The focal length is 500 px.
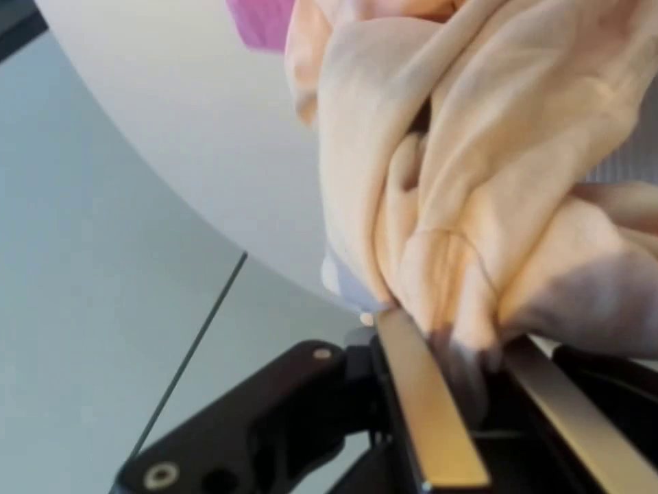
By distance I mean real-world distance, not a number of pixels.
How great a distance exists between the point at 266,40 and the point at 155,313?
0.63 m

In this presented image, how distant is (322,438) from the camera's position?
11.9cm

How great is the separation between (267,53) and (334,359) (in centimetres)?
38.5

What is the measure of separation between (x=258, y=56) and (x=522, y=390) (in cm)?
41.1

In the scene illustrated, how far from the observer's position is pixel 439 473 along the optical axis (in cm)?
7.2

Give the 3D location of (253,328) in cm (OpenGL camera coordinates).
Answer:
(-13.9, -15.1, -93.0)

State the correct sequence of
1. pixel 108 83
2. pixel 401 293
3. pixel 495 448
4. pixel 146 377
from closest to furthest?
1. pixel 495 448
2. pixel 401 293
3. pixel 108 83
4. pixel 146 377

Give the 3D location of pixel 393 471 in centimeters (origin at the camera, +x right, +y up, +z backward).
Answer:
(1.1, -3.8, -8.4)

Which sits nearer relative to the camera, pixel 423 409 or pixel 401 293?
pixel 423 409

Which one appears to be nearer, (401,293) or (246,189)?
(401,293)

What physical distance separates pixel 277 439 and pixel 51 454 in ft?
2.81

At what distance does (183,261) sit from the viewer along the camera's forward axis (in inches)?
38.34

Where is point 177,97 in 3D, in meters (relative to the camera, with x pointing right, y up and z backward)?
(-0.155, 0.153, -0.516)

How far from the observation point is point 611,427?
8.6cm

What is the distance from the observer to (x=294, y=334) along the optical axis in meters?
0.93

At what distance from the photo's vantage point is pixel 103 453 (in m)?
0.80

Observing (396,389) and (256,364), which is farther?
(256,364)

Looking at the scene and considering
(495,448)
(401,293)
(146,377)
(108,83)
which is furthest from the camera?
(146,377)

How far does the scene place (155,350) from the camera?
88.4 cm

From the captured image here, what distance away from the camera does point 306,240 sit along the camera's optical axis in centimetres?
59.8

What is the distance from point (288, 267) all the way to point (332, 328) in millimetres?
340

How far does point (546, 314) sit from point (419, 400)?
0.121 ft

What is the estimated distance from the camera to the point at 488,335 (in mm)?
112
